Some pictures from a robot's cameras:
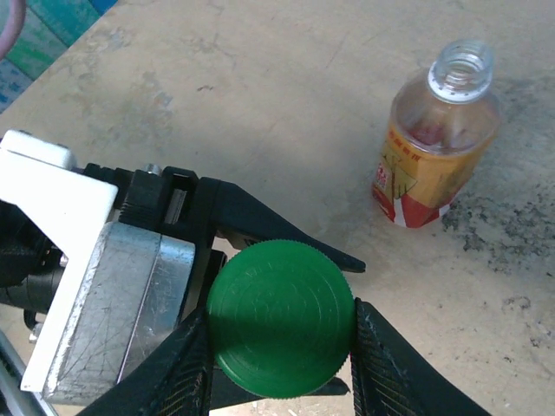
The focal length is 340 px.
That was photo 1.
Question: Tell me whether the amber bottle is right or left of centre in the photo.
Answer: Right.

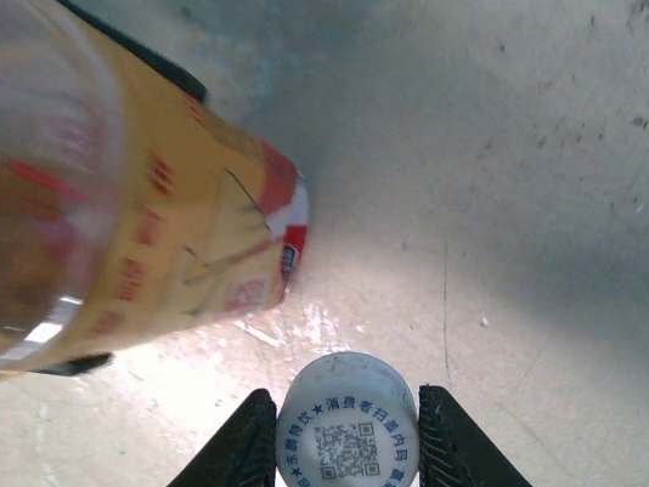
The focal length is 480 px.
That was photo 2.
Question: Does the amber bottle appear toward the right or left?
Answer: Left.

